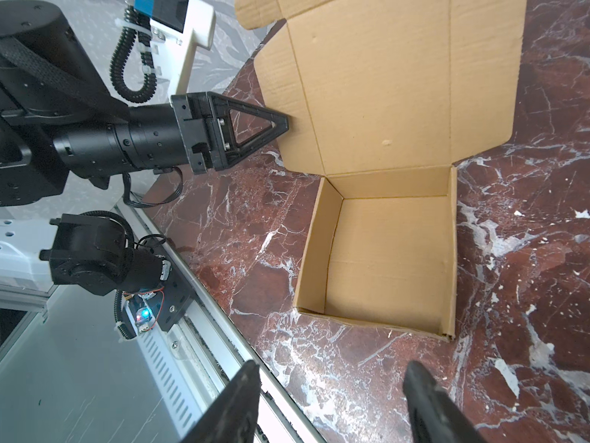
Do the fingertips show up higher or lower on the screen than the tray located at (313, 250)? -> lower
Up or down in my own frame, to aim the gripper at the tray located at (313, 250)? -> down
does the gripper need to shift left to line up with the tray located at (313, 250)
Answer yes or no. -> yes
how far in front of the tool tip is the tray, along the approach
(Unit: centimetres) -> 19.5cm
